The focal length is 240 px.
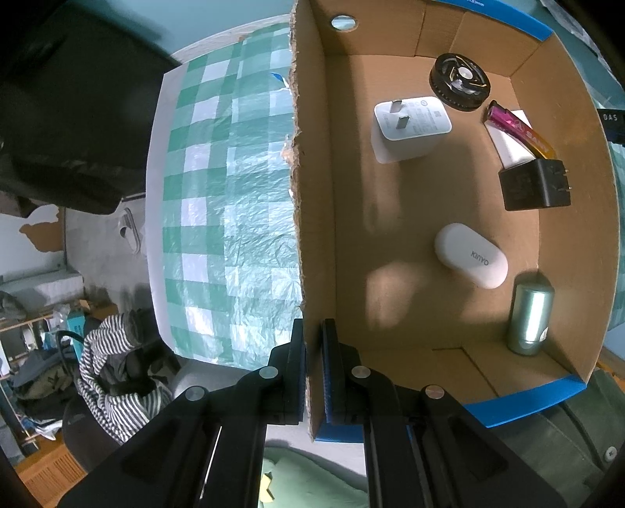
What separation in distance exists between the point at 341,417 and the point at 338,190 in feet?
0.564

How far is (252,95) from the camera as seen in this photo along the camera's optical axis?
19.9cm

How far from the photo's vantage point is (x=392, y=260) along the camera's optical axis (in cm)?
19.5

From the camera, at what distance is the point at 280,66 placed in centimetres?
18.8

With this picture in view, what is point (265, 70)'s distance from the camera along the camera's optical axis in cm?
19.2

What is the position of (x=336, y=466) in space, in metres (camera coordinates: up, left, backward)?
(-0.611, -0.076, -0.521)

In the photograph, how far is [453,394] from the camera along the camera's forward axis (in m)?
0.123

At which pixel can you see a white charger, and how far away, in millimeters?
(410, 129), 127 millimeters

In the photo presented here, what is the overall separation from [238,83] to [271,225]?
169mm

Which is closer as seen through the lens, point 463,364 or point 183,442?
point 183,442

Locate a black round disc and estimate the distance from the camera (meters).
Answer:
(459,82), 0.134 meters

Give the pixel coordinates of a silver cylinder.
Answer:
(529,321)

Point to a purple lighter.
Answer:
(516,129)

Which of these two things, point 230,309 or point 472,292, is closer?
point 472,292

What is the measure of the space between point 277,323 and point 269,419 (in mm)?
163

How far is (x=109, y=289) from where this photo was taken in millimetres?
1233

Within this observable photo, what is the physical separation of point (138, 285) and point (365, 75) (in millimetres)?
1485

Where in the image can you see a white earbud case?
(471, 262)

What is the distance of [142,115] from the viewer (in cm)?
49.5

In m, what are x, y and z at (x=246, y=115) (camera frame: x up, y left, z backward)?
(0.150, 0.066, -0.204)

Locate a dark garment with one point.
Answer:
[70,98]

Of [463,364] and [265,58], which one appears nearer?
[463,364]

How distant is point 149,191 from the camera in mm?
237
